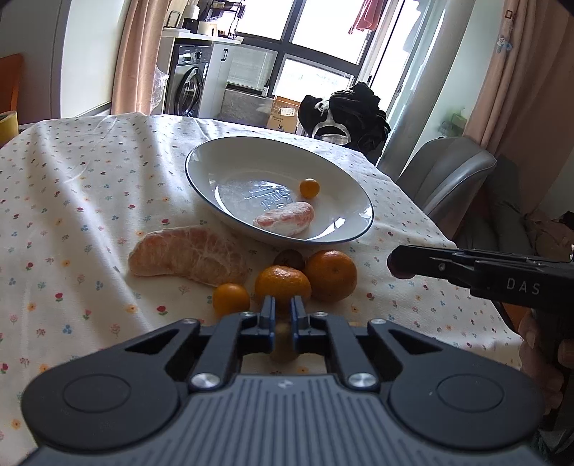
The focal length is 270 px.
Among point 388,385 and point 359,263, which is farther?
point 359,263

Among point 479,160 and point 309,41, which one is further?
point 309,41

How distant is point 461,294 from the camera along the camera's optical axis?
0.283 m

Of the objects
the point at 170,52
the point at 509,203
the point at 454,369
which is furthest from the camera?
the point at 170,52

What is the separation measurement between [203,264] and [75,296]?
103mm

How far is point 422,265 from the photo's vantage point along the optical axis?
155mm

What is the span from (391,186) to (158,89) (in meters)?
1.323

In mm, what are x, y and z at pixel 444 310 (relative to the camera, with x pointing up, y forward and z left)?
(-80, 250, -178)

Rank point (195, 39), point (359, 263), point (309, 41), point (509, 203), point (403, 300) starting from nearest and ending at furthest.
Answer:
point (403, 300)
point (359, 263)
point (509, 203)
point (195, 39)
point (309, 41)

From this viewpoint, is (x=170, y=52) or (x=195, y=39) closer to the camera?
(x=170, y=52)

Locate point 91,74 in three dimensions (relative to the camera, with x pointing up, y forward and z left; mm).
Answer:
(618, 657, 724)

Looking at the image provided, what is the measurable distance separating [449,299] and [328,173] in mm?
222

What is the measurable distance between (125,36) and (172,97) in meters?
0.700

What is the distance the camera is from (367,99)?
1.114 m

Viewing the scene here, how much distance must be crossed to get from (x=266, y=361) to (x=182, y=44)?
5.729 ft

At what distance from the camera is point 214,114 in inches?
94.51

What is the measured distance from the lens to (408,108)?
111.1 cm

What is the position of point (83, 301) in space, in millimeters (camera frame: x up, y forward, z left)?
(-43, 143, 140)

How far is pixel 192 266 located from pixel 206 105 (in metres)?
2.330

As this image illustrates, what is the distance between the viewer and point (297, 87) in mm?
2498

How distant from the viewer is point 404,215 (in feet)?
1.289

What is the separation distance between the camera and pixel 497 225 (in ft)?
3.541

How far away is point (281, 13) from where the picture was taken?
197.9cm
